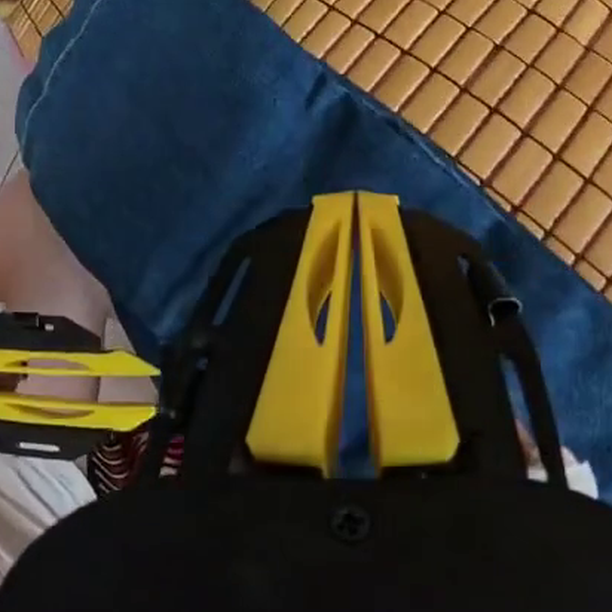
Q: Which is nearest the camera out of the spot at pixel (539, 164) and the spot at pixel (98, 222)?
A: It's the spot at pixel (539, 164).
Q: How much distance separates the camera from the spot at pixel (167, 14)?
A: Maybe 263 millimetres.
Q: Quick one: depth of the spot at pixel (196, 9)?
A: That's 256 millimetres.
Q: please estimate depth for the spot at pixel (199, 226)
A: 278 millimetres.
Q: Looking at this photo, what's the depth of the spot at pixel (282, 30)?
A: Roughly 244 millimetres.
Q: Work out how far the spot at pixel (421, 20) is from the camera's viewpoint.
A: 226 millimetres.
